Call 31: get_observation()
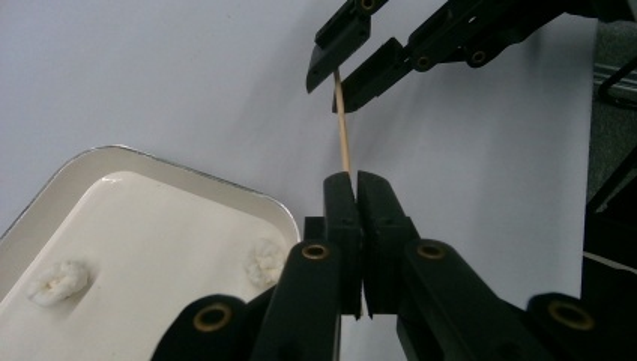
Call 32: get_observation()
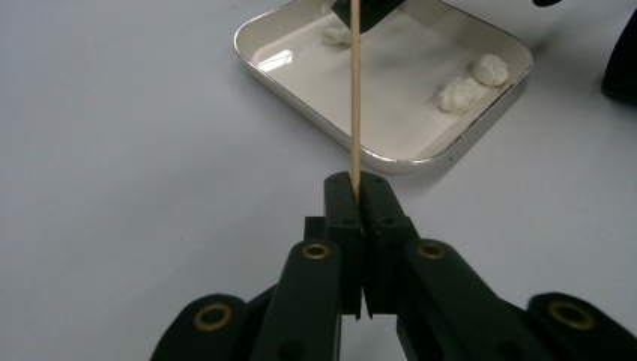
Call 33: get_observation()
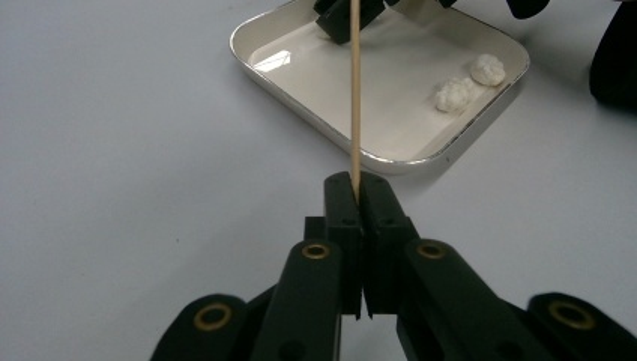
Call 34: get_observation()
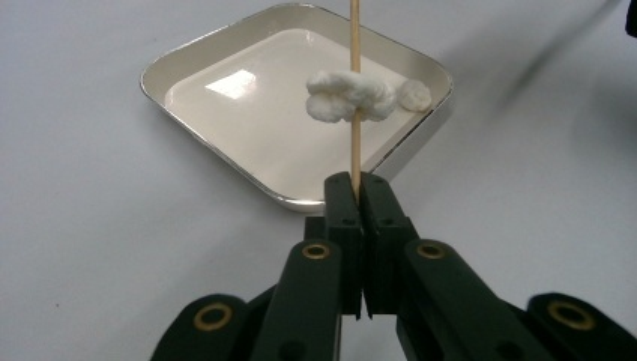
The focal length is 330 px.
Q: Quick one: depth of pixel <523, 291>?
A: approx. 143mm
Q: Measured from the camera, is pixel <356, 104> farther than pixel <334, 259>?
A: yes
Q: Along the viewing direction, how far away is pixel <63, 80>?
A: approx. 211mm
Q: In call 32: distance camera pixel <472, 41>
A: approx. 233mm
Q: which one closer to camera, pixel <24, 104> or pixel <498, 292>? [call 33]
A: pixel <498, 292>
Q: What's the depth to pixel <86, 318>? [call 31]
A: approx. 163mm
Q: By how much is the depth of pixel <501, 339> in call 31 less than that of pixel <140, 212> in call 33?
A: 107mm
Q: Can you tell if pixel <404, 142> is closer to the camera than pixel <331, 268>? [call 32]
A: no
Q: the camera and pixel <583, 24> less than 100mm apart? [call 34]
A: no
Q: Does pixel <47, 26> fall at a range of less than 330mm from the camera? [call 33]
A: yes
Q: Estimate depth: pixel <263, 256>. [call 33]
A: approx. 144mm
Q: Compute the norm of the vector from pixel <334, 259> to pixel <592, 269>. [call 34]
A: approx. 153mm
